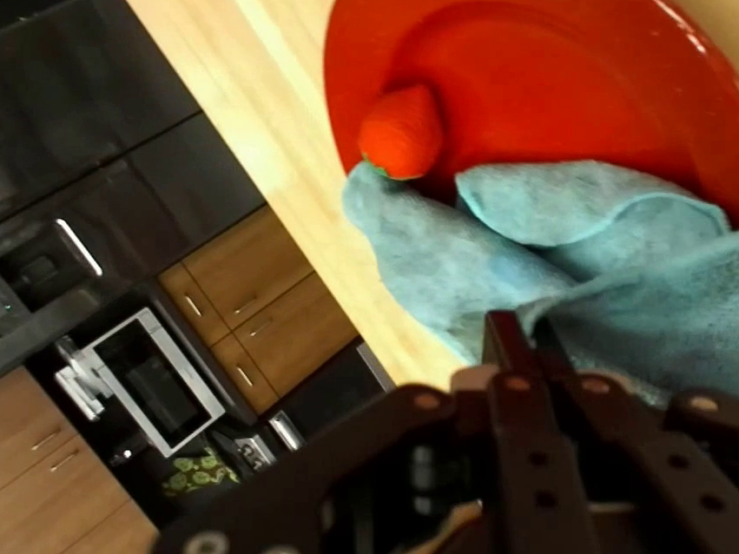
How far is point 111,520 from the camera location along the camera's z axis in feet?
8.232

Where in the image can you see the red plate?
(536, 88)

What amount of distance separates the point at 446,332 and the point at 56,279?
2132mm

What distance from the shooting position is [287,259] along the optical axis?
2647 millimetres

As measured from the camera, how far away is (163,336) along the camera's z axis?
8.150 feet

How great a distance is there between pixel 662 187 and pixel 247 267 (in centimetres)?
240.2

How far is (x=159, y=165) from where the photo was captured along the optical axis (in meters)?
2.365

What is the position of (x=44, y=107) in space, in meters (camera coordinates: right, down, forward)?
(-1.074, -0.564, 2.194)

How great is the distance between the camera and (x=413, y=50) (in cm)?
31.6

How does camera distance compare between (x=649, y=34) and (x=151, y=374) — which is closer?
(x=649, y=34)

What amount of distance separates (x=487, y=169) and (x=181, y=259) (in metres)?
2.263

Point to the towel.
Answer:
(683, 313)

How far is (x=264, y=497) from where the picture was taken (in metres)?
0.094

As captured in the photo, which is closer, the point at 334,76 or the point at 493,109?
the point at 493,109

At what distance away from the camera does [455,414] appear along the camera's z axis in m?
0.117

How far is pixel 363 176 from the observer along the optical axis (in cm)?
38.8

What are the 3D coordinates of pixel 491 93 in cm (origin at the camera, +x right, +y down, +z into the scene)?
(5.8, -8.7, 30.0)

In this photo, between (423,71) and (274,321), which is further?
(274,321)

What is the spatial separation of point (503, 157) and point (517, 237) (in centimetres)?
4.1
